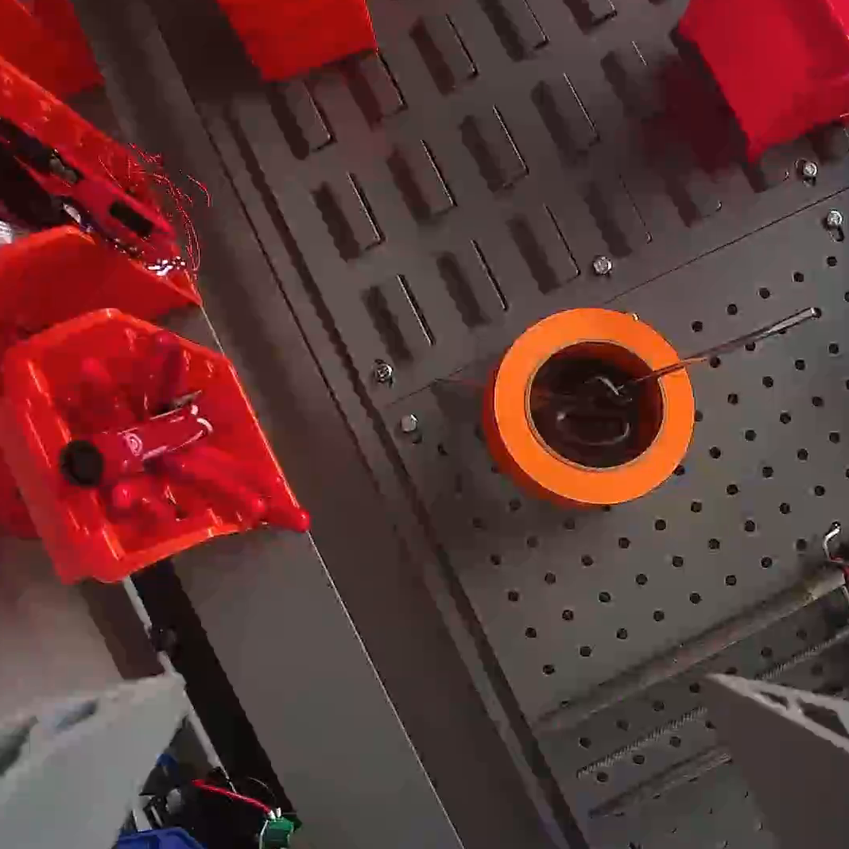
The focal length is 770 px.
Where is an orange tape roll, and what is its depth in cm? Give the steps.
Position in the image: (585, 451)
Endpoints: (484, 407), (693, 407)
Span in the image = 693 - 484 = 209 px
Physical span ≈ 12.3 cm
Depth = focal length × physical span / span in the image = 770 × 12.3 / 209 = 45.3 cm
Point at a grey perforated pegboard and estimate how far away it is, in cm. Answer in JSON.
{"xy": [443, 182], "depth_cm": 48.0}
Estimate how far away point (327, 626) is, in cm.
44.7
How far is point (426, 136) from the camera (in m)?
0.483
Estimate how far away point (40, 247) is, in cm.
30.6
